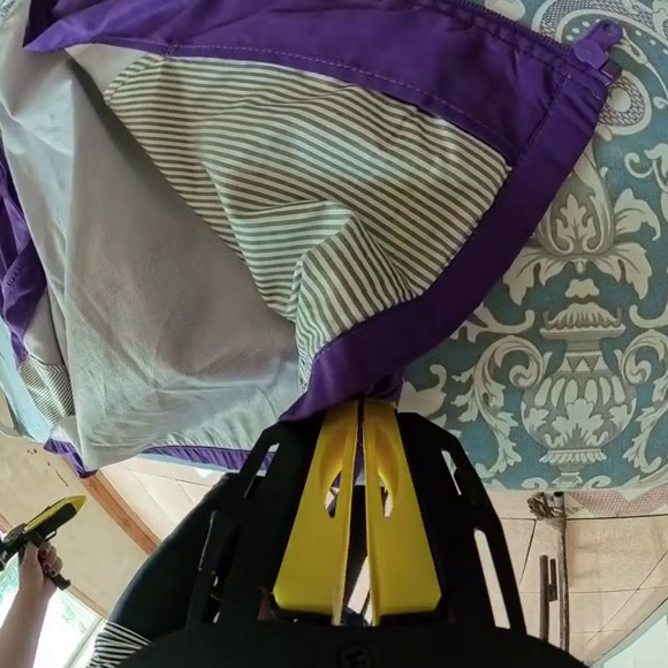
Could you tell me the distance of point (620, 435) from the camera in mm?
130

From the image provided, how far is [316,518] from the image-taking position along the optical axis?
67mm

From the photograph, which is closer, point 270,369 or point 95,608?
point 270,369

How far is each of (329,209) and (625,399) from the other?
17.3 cm

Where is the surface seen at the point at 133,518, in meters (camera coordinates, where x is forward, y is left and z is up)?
(2.384, 1.968, -1.628)

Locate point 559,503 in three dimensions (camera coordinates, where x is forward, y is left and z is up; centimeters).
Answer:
(65.0, -61.2, -42.4)

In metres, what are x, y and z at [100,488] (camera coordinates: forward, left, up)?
(2.275, 2.178, -1.270)

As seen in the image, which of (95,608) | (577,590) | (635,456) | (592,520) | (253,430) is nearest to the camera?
(635,456)

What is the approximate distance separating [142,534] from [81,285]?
11.467 ft

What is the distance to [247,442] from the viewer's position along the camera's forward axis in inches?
9.85

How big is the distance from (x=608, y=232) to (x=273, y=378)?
19.1 cm

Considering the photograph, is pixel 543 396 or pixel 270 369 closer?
pixel 543 396

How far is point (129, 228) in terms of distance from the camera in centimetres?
16.3

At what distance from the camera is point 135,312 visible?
0.164 m

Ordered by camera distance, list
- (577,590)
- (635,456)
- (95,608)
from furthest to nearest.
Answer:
(95,608)
(577,590)
(635,456)

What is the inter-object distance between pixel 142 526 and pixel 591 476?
346.3 centimetres

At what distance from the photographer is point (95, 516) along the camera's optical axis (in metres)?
2.164

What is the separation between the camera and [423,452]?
87mm

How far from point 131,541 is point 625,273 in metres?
3.686

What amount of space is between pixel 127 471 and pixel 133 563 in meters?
1.493

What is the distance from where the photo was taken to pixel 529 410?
0.151m

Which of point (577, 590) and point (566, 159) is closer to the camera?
point (566, 159)

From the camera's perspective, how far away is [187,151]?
152 millimetres
